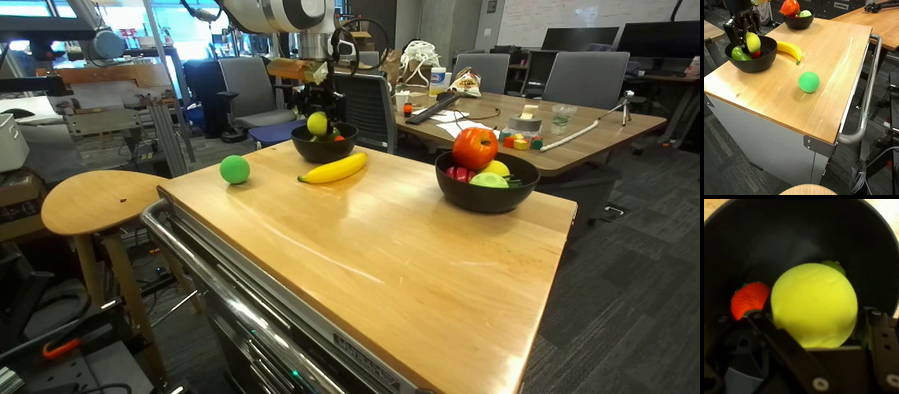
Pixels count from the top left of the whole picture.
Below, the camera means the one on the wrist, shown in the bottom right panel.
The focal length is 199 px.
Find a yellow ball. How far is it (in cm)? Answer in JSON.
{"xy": [814, 303], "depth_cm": 12.3}
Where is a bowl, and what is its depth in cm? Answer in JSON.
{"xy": [776, 231], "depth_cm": 22.1}
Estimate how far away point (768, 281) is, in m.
0.254
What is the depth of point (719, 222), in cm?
16.7
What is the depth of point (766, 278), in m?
0.252
